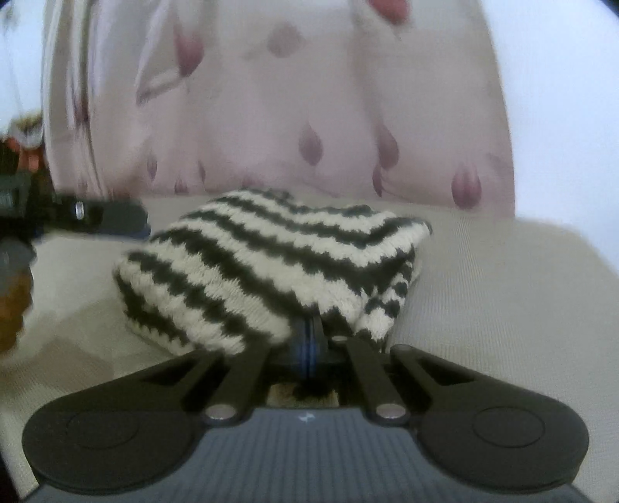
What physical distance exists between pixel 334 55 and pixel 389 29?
0.103 meters

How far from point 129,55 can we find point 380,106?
28.46 inches

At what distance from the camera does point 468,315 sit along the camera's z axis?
0.195 meters

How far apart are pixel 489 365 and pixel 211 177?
600 millimetres

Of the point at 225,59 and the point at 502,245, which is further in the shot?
the point at 225,59

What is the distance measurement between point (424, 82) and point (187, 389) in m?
0.456

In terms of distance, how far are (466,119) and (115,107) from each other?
2.922 ft

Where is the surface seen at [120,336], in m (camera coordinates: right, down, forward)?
(-0.154, 0.061, 0.189)

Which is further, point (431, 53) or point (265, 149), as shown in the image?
point (265, 149)

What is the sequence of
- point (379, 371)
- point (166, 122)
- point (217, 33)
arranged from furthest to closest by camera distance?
point (166, 122) > point (217, 33) > point (379, 371)

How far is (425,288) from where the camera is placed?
0.789ft

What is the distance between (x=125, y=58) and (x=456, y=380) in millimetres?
961

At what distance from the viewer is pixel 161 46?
19.55 inches

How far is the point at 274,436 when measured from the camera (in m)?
0.050

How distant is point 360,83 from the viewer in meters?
0.390

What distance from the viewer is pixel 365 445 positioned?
4.7cm

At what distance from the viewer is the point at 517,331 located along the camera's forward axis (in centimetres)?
16.6

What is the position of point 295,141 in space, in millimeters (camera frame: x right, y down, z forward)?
(-30, -211, 480)

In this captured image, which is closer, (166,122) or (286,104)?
(286,104)

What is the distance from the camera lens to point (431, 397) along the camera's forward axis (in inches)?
2.31

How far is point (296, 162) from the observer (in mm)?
496

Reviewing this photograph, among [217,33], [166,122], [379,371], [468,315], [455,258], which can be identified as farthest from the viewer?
[166,122]

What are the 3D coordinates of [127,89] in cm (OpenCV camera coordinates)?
(-52.0, -48.4, 57.9)
